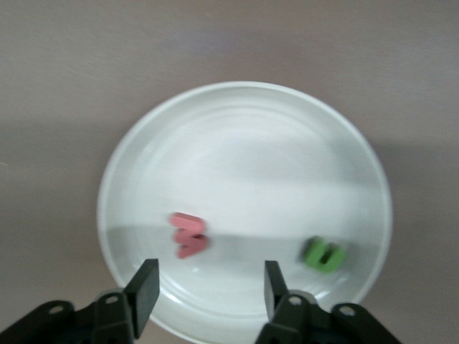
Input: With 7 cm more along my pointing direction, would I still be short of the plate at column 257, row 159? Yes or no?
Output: no
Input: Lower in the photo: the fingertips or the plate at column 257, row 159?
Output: the fingertips
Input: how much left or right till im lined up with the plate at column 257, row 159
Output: 3.0 cm to the right
